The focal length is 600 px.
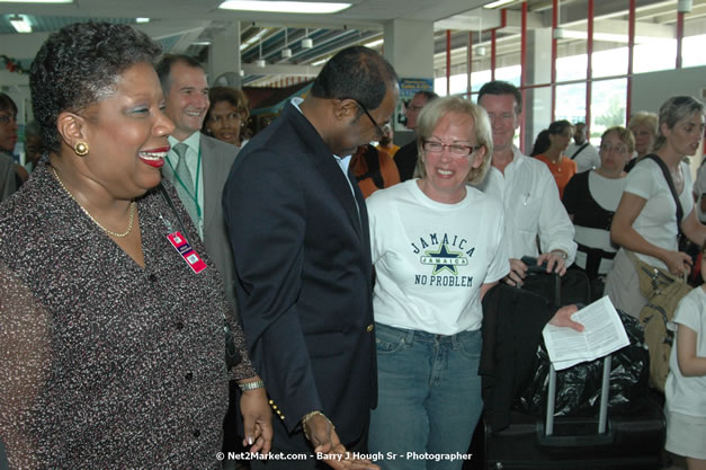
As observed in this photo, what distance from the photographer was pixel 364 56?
5.56 feet

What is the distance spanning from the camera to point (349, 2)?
857cm

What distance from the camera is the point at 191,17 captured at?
9.52 metres

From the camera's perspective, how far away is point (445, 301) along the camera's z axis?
1979 mm

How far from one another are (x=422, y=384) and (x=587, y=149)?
6.29 m

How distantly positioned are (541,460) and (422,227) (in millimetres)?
1040

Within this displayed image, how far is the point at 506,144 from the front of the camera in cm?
289

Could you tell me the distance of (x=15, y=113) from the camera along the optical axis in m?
4.03

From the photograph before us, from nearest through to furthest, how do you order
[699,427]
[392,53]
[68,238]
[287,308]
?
[68,238]
[287,308]
[699,427]
[392,53]

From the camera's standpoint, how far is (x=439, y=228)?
6.60ft

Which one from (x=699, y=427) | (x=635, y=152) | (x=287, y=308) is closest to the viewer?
(x=287, y=308)

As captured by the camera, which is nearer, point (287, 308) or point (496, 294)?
point (287, 308)

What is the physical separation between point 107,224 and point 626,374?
1992 mm

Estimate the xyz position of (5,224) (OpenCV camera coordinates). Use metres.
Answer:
(-0.65, -0.02, 1.11)

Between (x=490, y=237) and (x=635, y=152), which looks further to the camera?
(x=635, y=152)

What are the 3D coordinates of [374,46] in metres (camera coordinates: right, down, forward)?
(0.60, -5.25, 16.64)

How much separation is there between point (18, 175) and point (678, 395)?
4066mm

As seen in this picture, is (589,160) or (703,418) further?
(589,160)

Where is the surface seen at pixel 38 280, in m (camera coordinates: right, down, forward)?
(-0.58, 0.08, 1.10)

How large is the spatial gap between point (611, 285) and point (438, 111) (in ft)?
5.85

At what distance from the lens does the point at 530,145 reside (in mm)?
13258

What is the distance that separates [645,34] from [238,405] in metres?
10.8

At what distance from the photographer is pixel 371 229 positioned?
203 centimetres
